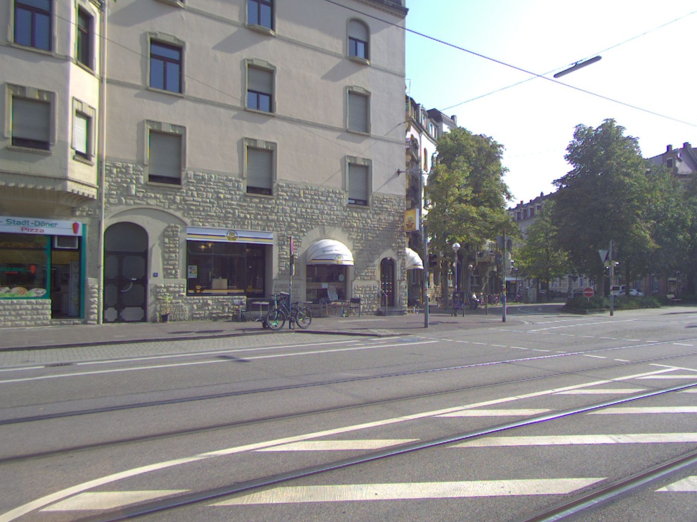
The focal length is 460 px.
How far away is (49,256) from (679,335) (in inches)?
883

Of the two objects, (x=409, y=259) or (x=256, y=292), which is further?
(x=409, y=259)

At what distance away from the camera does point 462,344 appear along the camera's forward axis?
38.2 feet

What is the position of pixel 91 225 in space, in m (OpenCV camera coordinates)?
(-9.05, -1.19, 16.63)

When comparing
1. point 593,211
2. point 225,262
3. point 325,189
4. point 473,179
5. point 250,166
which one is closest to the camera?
point 250,166

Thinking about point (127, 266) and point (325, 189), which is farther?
point (325, 189)

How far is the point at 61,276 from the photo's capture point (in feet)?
66.0

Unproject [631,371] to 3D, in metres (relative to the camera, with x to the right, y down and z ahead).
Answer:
(4.68, 1.75, 7.51)

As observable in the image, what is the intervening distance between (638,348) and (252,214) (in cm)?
1474

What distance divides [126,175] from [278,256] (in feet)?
21.5

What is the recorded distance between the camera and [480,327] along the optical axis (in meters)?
16.7

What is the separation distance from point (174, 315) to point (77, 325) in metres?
3.40

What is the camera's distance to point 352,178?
22.7 metres

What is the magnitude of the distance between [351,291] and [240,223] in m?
6.09

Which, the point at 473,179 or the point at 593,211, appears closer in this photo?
the point at 593,211

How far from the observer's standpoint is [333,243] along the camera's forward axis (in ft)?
68.4

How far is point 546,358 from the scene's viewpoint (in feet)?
29.2

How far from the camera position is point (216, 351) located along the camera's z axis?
11459 millimetres

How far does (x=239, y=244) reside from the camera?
803 inches

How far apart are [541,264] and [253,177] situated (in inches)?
1656

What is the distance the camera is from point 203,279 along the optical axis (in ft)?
66.8

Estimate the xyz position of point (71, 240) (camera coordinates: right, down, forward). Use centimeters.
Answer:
(-956, -69, 1632)

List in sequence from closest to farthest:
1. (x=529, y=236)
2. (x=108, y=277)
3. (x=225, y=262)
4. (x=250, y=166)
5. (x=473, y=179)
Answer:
1. (x=108, y=277)
2. (x=250, y=166)
3. (x=225, y=262)
4. (x=473, y=179)
5. (x=529, y=236)
